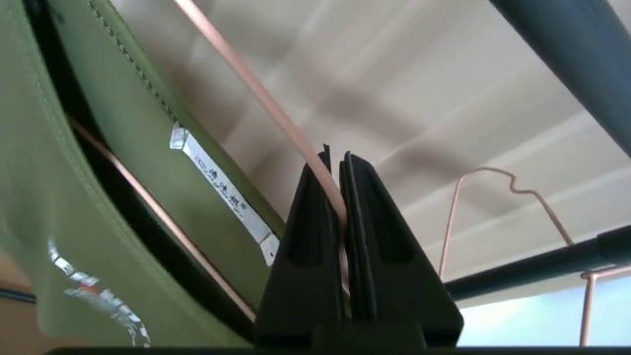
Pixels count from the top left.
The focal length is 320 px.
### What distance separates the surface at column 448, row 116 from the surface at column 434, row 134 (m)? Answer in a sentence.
It comes to 0.032 m.

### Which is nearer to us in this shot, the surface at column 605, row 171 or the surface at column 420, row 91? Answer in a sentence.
The surface at column 420, row 91 is closest.

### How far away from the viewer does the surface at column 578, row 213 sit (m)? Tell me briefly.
Maybe 0.608 m.

